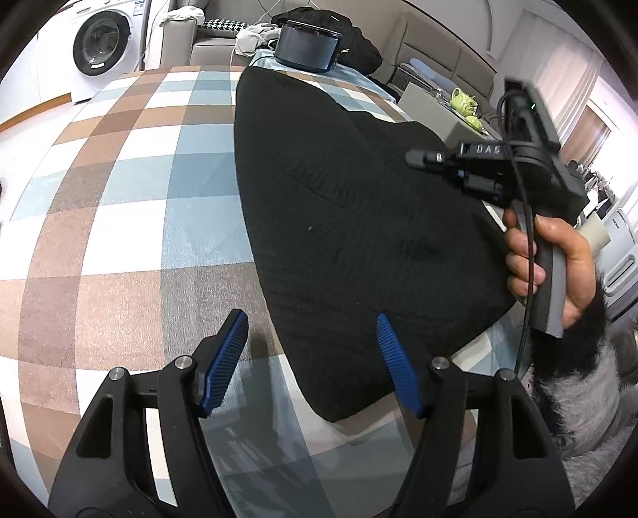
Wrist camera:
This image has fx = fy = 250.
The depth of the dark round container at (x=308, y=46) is 96 centimetres.
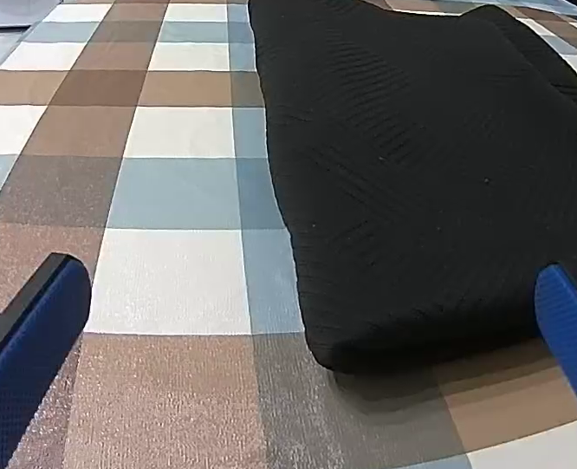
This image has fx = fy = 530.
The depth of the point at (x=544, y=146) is 35 centimetres.
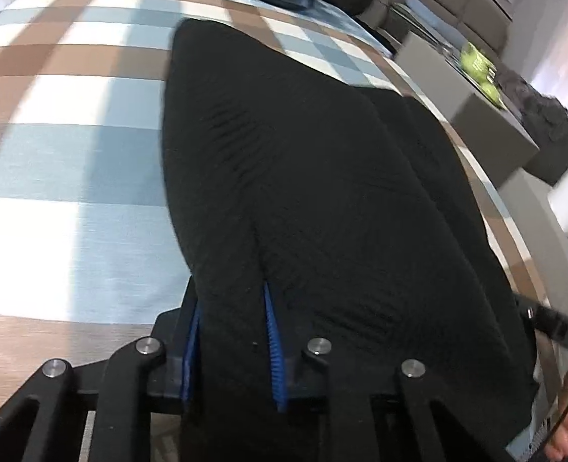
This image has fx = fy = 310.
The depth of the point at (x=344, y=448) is 5 centimetres.
